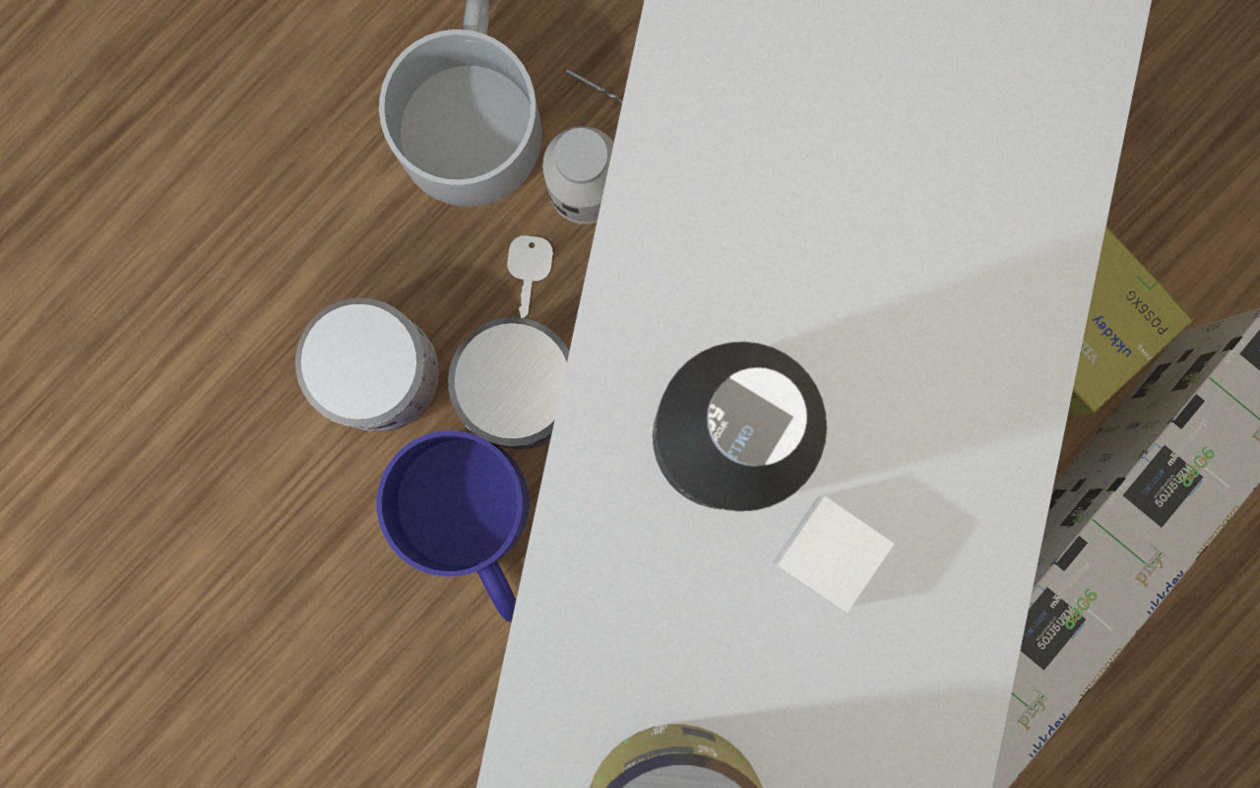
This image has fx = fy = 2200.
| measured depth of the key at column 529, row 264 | 1.4 meters |
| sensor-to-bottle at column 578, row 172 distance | 1.2 meters |
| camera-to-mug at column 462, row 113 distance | 1.4 meters |
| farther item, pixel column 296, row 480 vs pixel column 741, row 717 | Pixel column 296, row 480 |
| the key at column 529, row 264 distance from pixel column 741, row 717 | 0.5 meters |
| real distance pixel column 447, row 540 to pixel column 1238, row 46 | 0.6 meters |
